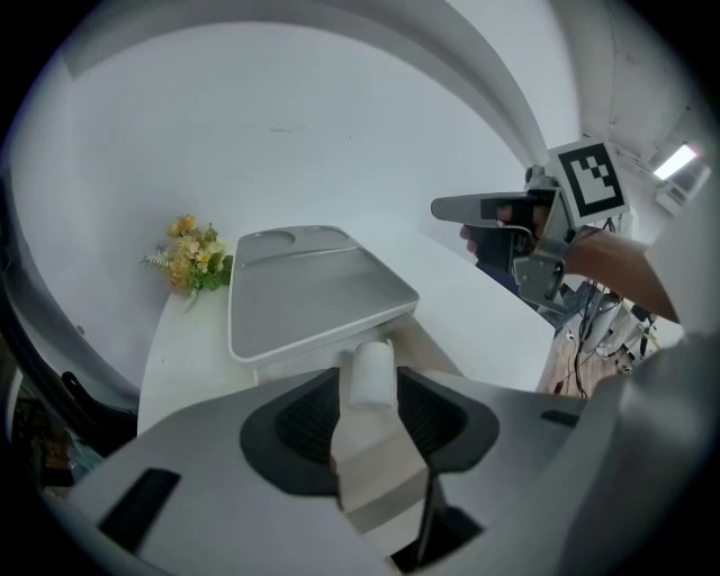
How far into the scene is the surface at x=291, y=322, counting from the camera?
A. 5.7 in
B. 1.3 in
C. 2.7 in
A
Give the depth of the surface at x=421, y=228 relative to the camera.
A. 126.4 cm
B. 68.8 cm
B
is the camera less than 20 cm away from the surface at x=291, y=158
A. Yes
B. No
B
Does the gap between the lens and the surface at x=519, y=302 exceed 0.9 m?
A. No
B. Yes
A
